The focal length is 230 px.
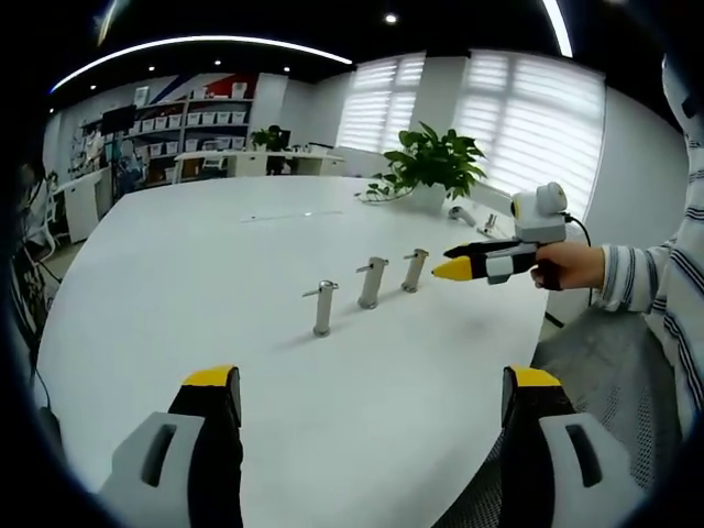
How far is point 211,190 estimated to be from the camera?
646mm

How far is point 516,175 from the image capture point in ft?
6.211

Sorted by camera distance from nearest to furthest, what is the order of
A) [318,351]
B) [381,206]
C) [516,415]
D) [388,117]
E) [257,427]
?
[516,415]
[257,427]
[318,351]
[381,206]
[388,117]

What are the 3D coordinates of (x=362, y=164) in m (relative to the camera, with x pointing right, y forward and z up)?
(-0.085, 3.476, 1.675)

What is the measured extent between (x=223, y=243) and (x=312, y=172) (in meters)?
3.221

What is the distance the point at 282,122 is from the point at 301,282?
215.30 inches

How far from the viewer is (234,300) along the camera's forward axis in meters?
0.251

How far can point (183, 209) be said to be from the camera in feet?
1.523

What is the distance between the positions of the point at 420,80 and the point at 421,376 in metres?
3.475

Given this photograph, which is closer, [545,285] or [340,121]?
[545,285]

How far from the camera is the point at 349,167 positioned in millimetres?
3722

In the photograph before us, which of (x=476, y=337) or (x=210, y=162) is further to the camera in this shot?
(x=210, y=162)

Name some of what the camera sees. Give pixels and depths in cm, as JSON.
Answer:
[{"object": "leafy potted plant", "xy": [431, 164], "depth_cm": 77.9}]

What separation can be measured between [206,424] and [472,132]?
2.875 m

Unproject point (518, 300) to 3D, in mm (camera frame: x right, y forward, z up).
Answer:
(309, 403, -65)

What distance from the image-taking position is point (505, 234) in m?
0.933

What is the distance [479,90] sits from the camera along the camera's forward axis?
6.135 feet

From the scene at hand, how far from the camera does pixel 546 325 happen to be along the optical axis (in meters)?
1.736
